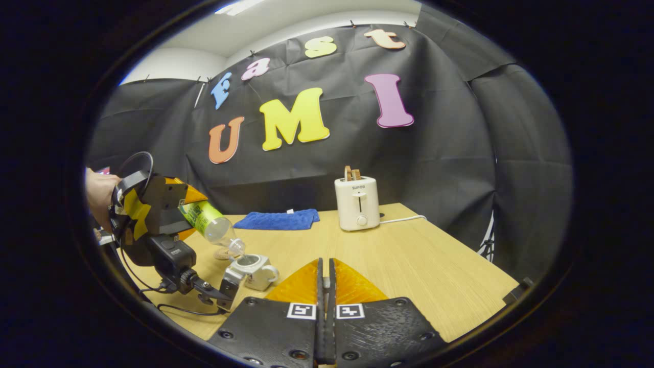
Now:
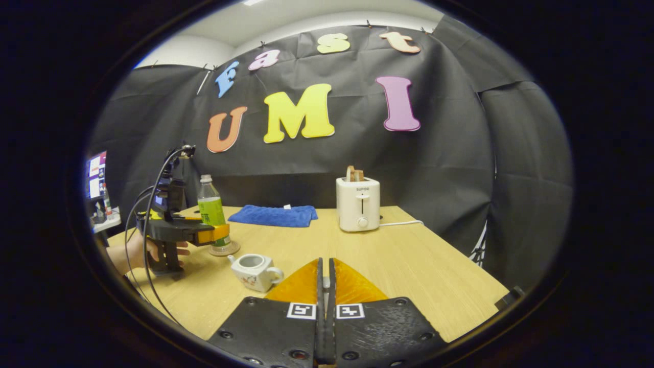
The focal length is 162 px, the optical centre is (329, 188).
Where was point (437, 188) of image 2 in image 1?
[438, 182]
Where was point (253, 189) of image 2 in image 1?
[256, 196]
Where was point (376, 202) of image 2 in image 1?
[374, 199]
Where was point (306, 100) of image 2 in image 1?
[299, 105]
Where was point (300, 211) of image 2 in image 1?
[302, 215]
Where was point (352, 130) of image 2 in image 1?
[346, 131]
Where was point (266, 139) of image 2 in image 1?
[265, 146]
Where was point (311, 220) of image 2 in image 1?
[313, 222]
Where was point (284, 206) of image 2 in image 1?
[287, 211]
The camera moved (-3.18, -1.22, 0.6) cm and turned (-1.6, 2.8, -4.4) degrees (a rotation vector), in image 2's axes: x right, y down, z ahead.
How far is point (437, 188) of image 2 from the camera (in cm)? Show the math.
Same point in image 1: (438, 182)
Lens distortion: too large to triangulate
Estimated depth ~ 57.9 cm
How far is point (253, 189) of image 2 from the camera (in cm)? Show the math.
Same point in image 1: (256, 196)
Lens distortion: too large to triangulate
Estimated depth ~ 76.2 cm
